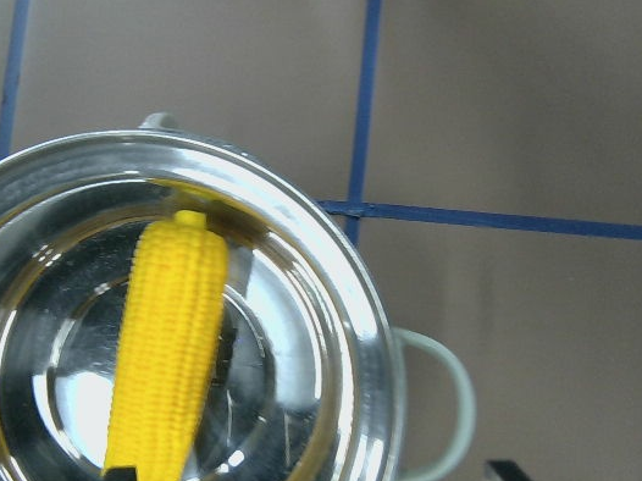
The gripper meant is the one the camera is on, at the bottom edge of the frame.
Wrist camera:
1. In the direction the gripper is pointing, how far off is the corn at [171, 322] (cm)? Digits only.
11.7
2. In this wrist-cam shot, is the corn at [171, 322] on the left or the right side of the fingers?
left
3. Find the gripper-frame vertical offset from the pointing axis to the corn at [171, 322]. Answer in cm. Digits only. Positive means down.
-2.2
